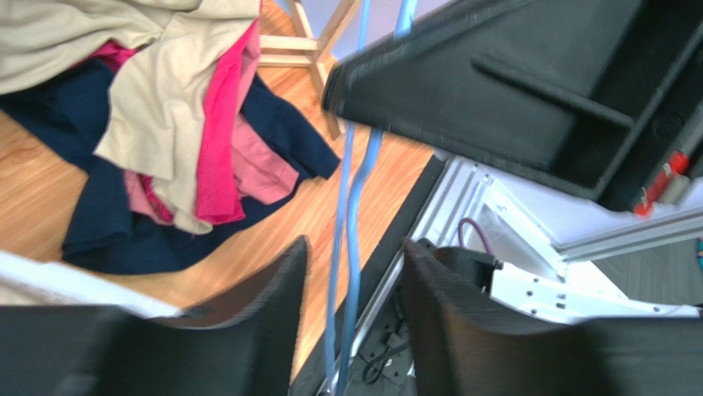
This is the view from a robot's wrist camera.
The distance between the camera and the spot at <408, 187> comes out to 0.577 metres.
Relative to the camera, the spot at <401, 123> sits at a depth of 0.091 metres.
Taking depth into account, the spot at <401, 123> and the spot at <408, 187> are 0.491 metres apart.
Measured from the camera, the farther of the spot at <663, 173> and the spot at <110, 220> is the spot at <110, 220>.
